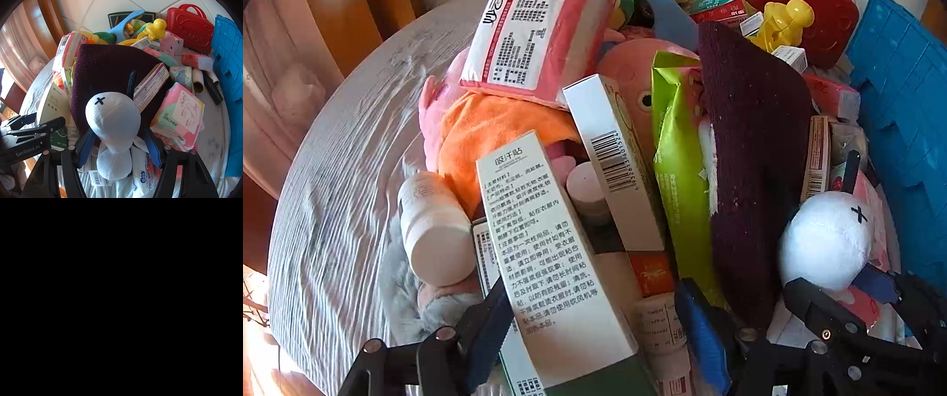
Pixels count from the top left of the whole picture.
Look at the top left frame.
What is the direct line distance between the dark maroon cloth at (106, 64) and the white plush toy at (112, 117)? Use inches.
3.4 in
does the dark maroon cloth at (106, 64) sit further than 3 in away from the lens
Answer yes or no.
Yes
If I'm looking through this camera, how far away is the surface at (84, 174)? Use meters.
0.161 m
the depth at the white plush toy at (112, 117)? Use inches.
3.1 in
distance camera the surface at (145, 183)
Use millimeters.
100 mm
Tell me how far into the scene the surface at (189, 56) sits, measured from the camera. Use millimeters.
225 mm
